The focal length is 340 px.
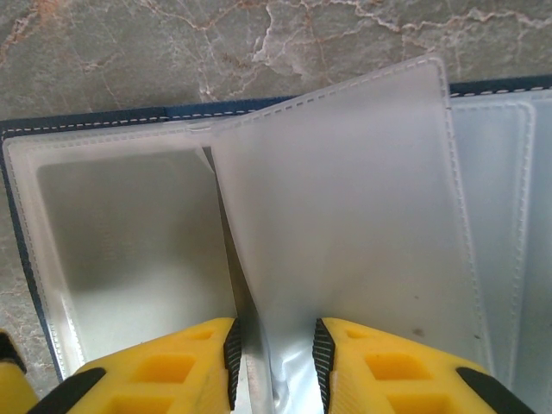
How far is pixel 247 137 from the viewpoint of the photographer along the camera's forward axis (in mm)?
84

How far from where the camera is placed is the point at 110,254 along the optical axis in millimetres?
100

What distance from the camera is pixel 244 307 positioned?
9.5 centimetres

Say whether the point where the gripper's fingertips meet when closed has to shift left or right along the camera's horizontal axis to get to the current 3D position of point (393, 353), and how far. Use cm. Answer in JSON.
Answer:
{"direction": "right", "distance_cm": 2.3}

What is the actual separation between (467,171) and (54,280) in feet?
0.405

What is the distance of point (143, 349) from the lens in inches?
2.75

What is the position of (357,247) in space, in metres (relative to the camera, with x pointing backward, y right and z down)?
(-0.084, 0.019, 0.011)

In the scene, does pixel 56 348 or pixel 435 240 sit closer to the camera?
pixel 435 240

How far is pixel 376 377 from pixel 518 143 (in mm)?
59

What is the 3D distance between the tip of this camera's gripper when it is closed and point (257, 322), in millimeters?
7

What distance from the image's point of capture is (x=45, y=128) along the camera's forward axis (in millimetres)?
103

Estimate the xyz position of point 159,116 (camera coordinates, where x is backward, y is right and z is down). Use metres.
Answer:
(-0.093, -0.033, -0.024)

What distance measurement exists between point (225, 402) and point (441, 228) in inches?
2.47

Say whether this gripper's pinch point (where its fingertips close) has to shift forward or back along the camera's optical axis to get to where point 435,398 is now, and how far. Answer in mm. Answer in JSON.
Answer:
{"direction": "back", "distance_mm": 37}

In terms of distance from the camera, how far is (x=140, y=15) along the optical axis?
8.8cm

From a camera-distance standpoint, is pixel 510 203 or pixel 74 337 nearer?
pixel 510 203

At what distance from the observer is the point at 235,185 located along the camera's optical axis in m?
0.086

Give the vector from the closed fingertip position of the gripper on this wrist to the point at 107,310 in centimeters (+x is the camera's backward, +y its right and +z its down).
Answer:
(-1.2, -5.4, -0.2)

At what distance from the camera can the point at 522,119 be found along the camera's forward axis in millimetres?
72

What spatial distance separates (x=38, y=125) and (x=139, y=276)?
0.057 metres

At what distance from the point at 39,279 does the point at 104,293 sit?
0.030 meters

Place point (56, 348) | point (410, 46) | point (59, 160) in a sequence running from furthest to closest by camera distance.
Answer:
point (56, 348) > point (59, 160) > point (410, 46)

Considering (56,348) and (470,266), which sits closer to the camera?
(470,266)

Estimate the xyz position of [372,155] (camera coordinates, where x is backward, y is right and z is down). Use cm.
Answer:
(-7.9, 2.2, -1.1)

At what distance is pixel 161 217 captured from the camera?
9.4 centimetres

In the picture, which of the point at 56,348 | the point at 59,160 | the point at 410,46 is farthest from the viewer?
the point at 56,348

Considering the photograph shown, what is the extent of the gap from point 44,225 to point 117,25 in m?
0.063
